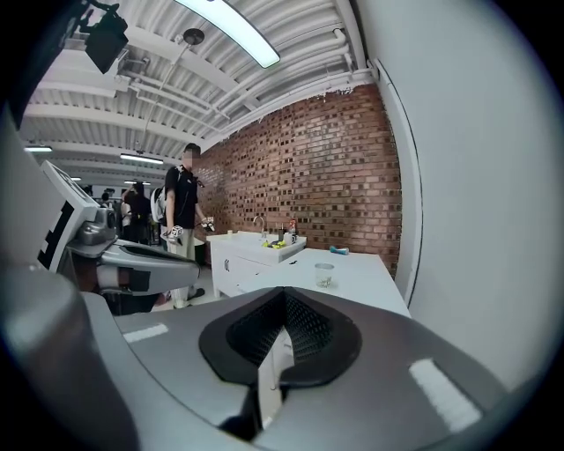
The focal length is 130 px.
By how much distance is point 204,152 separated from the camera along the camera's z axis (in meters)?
2.49

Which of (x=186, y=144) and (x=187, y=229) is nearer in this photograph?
(x=187, y=229)

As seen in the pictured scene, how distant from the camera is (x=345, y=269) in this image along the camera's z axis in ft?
2.14

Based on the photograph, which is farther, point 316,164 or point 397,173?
point 316,164

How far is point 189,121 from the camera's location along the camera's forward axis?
6.542 feet

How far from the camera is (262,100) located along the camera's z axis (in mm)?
1720

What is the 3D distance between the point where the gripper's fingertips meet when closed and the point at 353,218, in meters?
1.15

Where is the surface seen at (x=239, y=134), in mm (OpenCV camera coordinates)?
(-717, -1430, 1865)

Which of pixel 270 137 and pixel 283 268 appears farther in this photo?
pixel 270 137

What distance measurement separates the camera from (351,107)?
1009mm

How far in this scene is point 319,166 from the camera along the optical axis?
1.22m

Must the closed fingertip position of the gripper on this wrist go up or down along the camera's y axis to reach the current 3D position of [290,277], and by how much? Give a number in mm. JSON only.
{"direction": "down", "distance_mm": 193}

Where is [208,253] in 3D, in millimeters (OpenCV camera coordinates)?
(-1481, 603, 2388)

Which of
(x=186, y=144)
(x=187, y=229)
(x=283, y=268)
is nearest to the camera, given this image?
(x=283, y=268)

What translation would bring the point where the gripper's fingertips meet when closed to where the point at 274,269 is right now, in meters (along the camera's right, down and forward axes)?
(-0.041, 0.190, 0.567)

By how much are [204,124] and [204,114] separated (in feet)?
1.36

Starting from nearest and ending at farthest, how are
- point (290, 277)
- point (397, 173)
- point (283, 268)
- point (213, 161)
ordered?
1. point (290, 277)
2. point (283, 268)
3. point (397, 173)
4. point (213, 161)

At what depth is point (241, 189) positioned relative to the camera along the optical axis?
1.81 metres

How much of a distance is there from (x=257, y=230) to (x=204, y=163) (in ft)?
6.99

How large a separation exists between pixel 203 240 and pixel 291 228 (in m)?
2.13

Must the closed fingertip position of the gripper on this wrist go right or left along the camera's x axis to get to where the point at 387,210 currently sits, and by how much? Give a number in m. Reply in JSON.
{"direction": "right", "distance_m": 0.853}

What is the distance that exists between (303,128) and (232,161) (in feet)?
4.01

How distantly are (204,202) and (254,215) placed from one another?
1464mm

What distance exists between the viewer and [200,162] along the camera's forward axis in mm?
2591

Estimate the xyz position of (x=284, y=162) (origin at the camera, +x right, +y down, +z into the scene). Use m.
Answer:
(0.006, -0.681, 1.429)

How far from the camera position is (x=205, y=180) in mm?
2399

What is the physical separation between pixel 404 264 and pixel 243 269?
1.28 m
